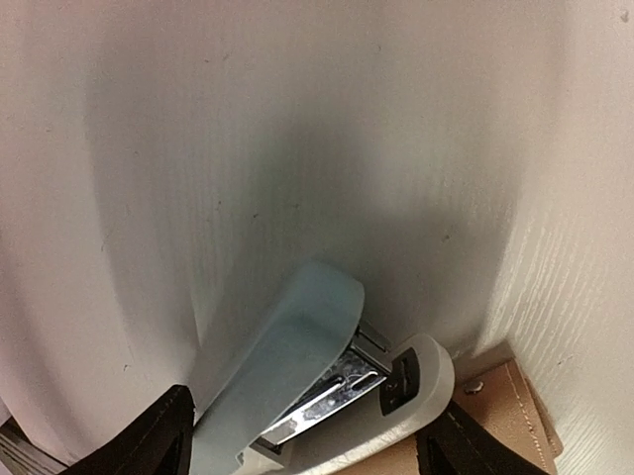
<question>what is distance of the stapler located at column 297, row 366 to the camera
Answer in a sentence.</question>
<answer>The estimated depth of the stapler located at column 297, row 366 from the camera is 0.079 m.</answer>
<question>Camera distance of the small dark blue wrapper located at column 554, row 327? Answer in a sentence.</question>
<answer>I'd need a view that shows the small dark blue wrapper, and this one doesn't.</answer>
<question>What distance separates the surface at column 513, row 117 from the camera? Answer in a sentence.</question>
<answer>The surface at column 513, row 117 is at a depth of 0.073 m.</answer>
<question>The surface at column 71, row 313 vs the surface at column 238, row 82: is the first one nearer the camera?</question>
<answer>No</answer>
